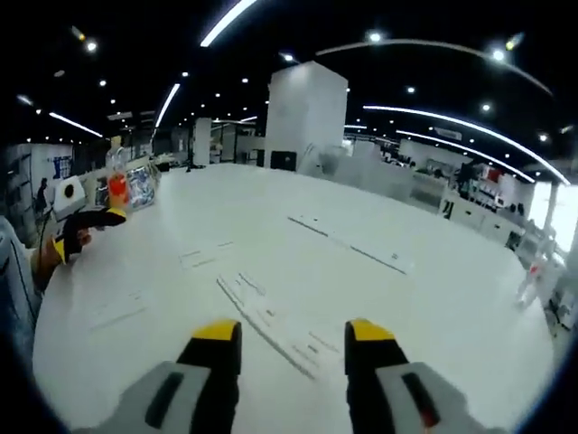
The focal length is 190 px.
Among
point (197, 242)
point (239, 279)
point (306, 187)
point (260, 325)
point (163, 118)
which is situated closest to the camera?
point (260, 325)

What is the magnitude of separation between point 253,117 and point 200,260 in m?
6.09

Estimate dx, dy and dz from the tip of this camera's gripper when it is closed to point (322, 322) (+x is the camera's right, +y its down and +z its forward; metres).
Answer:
(0.023, 0.041, 0.057)

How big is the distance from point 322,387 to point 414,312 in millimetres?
156

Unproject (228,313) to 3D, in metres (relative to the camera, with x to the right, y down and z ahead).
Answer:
(-0.067, 0.087, 0.184)

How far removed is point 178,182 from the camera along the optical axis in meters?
0.82

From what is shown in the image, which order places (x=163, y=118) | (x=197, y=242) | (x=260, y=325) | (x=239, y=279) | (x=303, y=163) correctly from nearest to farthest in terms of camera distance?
(x=260, y=325)
(x=239, y=279)
(x=197, y=242)
(x=303, y=163)
(x=163, y=118)

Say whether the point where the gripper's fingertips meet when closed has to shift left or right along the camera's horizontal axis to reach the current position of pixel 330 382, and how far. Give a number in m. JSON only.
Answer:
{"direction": "right", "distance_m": 0.022}

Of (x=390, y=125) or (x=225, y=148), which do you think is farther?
(x=225, y=148)

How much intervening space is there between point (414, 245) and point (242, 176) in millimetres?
914

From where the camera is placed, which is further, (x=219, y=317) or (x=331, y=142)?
(x=331, y=142)

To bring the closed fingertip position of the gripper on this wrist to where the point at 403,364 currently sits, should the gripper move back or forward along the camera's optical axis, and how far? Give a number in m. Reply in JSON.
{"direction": "back", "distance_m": 0.072}

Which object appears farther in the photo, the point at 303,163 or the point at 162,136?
the point at 162,136

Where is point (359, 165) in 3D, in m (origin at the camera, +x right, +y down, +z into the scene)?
(0.407, -0.394, 1.028)

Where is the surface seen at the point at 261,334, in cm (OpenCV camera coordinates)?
(-2.9, 9.9, 16.5)

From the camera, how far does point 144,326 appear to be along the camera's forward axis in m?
0.14

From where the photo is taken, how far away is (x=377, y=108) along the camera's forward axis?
392.5 cm

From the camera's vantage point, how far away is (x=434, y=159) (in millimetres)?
4424

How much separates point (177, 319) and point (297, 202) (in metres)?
0.49

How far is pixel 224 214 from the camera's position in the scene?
0.45 metres

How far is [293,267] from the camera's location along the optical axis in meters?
0.28

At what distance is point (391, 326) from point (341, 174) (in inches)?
42.10

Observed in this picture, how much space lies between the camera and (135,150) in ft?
13.60

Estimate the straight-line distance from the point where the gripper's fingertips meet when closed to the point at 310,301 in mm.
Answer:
91

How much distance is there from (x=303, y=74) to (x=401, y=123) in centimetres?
356.1

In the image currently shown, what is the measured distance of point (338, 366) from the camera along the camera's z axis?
5.31 inches

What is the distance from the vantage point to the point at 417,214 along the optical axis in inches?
24.92
